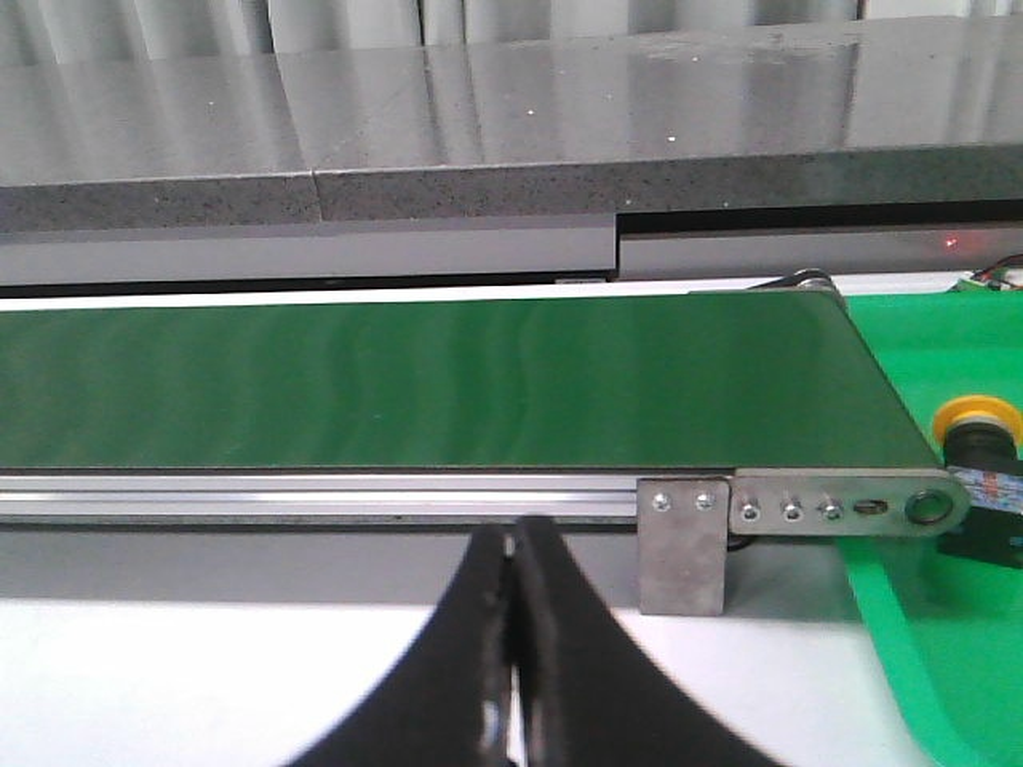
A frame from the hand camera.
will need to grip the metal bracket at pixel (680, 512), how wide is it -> roughly 33 mm
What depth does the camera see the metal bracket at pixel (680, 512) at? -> roughly 299 mm
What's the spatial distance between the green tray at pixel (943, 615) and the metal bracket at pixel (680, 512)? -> roughly 116 mm
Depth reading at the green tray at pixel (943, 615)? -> roughly 313 mm
